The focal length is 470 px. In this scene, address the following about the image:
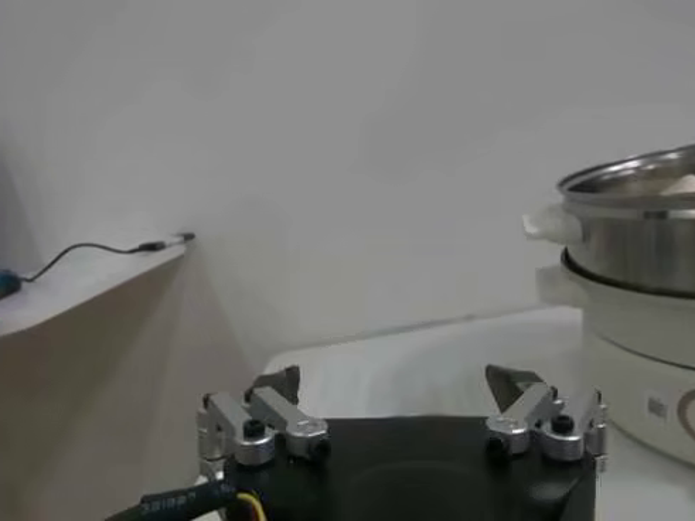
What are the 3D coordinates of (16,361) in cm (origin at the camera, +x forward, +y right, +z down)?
(85.3, -59.2, 18.1)

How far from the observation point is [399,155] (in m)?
0.68

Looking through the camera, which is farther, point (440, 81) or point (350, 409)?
point (440, 81)

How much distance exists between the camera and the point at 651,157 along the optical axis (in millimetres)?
493

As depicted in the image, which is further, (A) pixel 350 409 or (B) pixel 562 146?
(B) pixel 562 146

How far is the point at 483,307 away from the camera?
0.72 meters

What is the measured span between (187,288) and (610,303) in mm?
631

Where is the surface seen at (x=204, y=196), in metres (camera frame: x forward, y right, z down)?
(0.738, -0.222, -0.100)

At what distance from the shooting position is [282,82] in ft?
2.24

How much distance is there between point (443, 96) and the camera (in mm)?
657

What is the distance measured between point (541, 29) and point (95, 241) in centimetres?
75.2

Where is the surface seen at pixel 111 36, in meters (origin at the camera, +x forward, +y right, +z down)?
(0.702, -0.349, -0.331)

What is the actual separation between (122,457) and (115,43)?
2.329 ft

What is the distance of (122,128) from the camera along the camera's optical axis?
28.80 inches

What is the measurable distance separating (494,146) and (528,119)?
59mm

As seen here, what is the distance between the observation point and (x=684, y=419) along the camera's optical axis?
0.33 metres

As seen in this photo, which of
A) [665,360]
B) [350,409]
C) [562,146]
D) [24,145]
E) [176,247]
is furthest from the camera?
[24,145]

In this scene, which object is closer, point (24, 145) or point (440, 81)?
point (440, 81)

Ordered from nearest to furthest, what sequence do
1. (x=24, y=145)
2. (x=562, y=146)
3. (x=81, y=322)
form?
(x=562, y=146) → (x=24, y=145) → (x=81, y=322)

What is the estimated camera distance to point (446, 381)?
0.56 meters

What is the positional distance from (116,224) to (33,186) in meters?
0.15

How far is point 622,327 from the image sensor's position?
1.174 feet

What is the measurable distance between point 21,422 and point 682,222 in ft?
3.48
